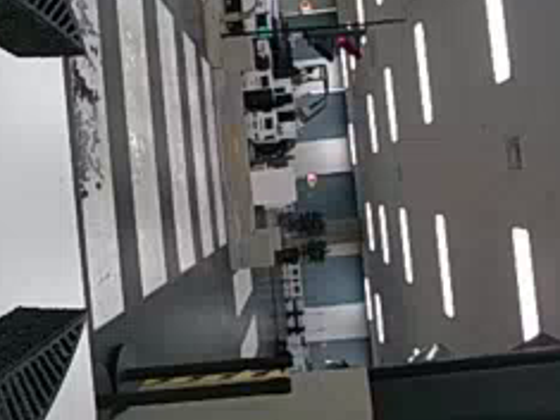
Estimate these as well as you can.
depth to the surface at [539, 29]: 341 centimeters
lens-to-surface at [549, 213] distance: 359 centimeters
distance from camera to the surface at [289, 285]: 1178 centimeters
